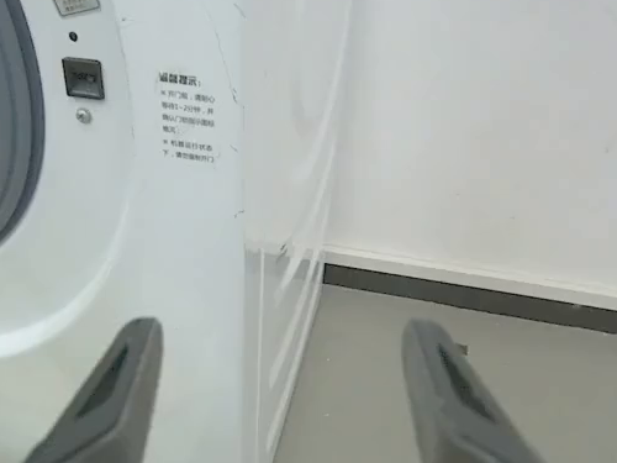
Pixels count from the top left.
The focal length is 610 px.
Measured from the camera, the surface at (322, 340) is 89.2 cm away.
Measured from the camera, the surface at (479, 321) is 94.6 cm away.
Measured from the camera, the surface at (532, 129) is 81.4 cm away.
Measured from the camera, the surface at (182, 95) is 32.2 cm away.
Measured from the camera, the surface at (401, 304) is 97.2 cm away.
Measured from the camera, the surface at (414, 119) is 83.8 cm away.
